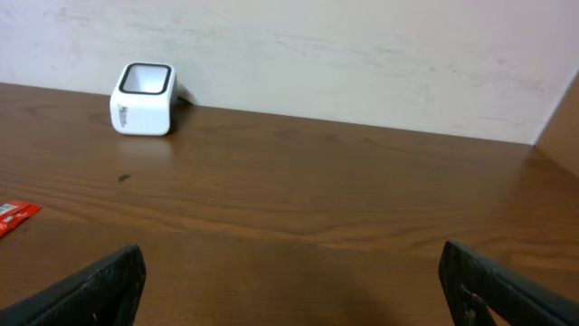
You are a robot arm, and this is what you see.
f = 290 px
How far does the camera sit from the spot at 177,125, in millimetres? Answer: 519 mm
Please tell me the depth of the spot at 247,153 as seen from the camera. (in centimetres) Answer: 46.4 cm
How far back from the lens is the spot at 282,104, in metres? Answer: 0.601 m
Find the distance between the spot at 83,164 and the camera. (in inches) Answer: 15.4 in
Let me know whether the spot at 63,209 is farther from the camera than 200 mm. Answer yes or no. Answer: yes
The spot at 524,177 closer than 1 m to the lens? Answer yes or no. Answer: yes
